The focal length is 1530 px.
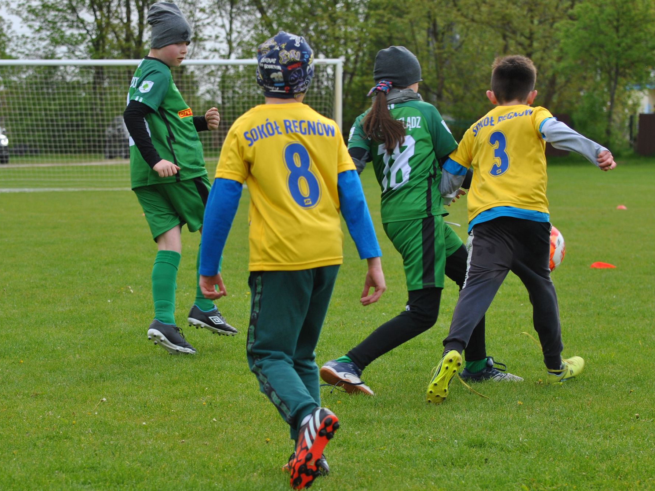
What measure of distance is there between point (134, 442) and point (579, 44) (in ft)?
182

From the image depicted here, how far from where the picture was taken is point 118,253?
1814 centimetres

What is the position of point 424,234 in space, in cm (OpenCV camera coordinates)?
(53, -6, 835)

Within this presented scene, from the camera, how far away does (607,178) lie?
149 feet

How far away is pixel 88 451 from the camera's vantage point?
662cm

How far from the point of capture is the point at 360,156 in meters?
8.53

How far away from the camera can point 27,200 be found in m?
31.6

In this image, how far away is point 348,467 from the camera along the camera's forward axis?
633cm

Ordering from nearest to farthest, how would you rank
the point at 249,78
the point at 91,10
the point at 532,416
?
1. the point at 532,416
2. the point at 249,78
3. the point at 91,10

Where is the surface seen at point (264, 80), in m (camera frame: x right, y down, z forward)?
(-0.24, -0.64, 5.94)

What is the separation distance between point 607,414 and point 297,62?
2754mm

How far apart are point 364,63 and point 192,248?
5341cm

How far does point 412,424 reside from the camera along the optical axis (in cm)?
736

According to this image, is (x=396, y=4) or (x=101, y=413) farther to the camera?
(x=396, y=4)

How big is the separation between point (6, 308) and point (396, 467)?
6.68 meters

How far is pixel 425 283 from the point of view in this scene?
8387mm

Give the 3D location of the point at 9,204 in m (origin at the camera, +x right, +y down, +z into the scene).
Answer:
(-6.18, -0.80, 29.67)

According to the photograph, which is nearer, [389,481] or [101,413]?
[389,481]

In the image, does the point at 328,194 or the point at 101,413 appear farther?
the point at 101,413

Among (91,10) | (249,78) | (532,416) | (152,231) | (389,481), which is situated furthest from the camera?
(91,10)

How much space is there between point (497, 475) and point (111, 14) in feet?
232

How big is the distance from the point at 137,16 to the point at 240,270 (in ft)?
199

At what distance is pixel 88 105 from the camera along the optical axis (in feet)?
123
